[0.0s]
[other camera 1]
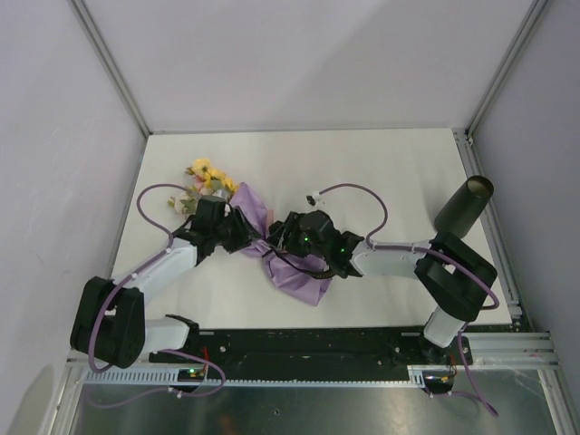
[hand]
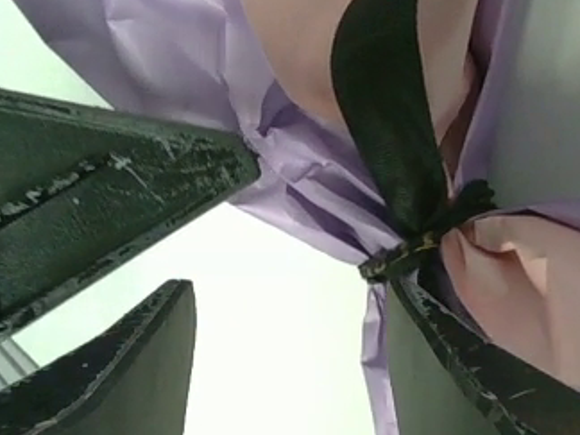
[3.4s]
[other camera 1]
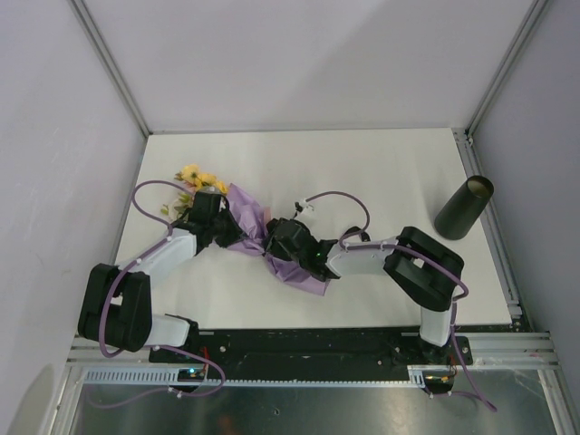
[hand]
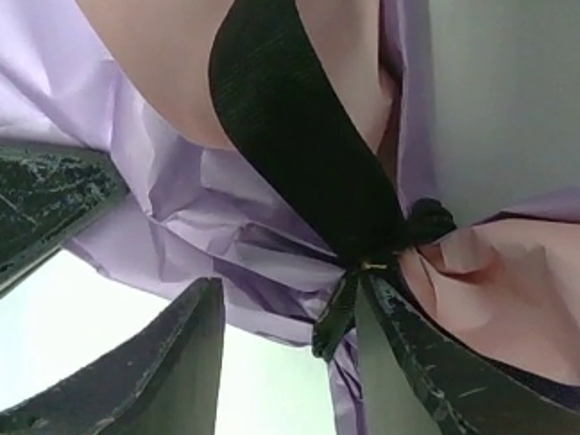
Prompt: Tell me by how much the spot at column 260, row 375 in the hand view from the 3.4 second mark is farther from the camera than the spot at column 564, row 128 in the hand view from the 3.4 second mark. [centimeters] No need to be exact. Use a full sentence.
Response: The spot at column 260, row 375 in the hand view from the 3.4 second mark is more remote from the camera than the spot at column 564, row 128 in the hand view from the 3.4 second mark by 7cm.

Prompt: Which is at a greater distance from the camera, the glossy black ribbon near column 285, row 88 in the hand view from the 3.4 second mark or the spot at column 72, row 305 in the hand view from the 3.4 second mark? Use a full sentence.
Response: Of the glossy black ribbon near column 285, row 88 in the hand view from the 3.4 second mark and the spot at column 72, row 305 in the hand view from the 3.4 second mark, the more remote from the camera is the spot at column 72, row 305 in the hand view from the 3.4 second mark.

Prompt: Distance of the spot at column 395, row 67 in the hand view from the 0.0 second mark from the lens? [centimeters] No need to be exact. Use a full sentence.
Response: The spot at column 395, row 67 in the hand view from the 0.0 second mark has a depth from the camera of 16cm.

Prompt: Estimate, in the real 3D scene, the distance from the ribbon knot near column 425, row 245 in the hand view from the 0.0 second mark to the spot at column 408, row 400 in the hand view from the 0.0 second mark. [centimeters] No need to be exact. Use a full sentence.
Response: Going straight from the ribbon knot near column 425, row 245 in the hand view from the 0.0 second mark to the spot at column 408, row 400 in the hand view from the 0.0 second mark covers 6cm.

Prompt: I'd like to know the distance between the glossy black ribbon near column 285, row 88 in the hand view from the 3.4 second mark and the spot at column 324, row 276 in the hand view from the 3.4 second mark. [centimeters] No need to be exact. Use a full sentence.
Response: The spot at column 324, row 276 in the hand view from the 3.4 second mark lies at a distance from the glossy black ribbon near column 285, row 88 in the hand view from the 3.4 second mark of about 4cm.

